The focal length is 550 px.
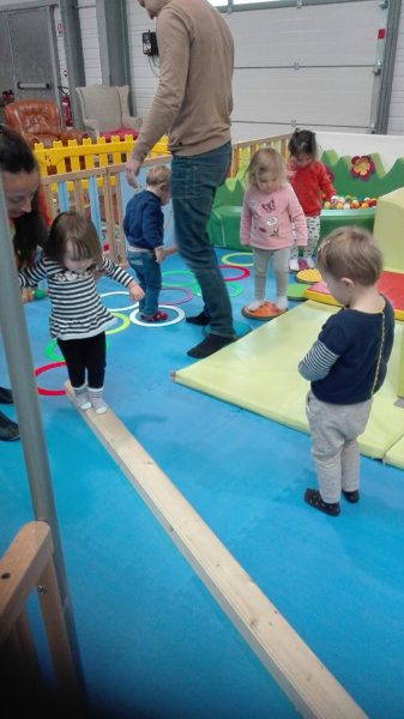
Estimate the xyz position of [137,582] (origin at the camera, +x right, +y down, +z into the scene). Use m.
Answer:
(-0.23, 0.80, 1.97)

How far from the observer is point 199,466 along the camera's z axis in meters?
2.55

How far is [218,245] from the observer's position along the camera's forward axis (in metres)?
5.73

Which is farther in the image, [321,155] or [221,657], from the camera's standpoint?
[321,155]

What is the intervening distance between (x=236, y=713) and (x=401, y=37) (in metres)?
8.06

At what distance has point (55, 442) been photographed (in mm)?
2736

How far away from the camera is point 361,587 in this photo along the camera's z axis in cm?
193

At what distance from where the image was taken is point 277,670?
1612mm

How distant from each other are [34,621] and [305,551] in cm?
99

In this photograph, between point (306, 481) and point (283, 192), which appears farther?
point (283, 192)

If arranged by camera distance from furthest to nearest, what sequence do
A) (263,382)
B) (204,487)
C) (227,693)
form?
(263,382) → (204,487) → (227,693)

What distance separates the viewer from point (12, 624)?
972 mm

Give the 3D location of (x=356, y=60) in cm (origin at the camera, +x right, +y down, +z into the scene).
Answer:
(214, -413, 757)

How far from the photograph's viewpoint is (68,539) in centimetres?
216

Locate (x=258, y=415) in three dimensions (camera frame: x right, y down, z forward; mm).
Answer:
(299, 296, 2904)

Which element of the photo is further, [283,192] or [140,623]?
[283,192]

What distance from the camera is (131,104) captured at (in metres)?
11.2

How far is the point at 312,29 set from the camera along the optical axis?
795 centimetres

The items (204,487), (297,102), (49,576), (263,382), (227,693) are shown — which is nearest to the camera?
(49,576)

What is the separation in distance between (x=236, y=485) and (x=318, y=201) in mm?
3296

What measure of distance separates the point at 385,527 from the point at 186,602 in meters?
0.85

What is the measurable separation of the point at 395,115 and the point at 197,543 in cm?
727

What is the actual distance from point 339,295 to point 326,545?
3.13ft
